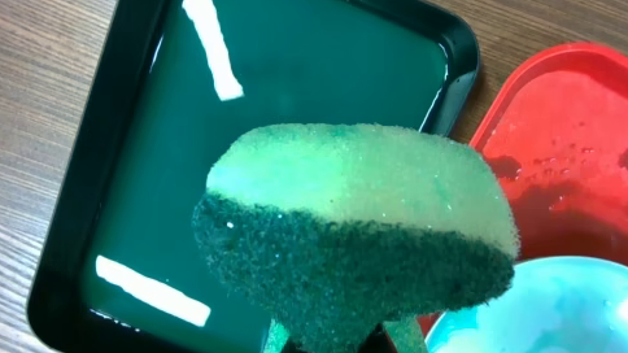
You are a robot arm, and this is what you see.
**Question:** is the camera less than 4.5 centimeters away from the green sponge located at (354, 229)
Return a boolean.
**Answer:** False

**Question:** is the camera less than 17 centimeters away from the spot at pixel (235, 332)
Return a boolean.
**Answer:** False

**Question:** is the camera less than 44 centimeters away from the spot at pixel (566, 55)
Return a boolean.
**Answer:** True

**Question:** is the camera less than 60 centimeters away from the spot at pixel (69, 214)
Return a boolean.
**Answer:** True

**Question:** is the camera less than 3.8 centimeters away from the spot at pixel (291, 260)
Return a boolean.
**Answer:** False

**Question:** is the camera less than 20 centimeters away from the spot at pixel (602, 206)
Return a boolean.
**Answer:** False

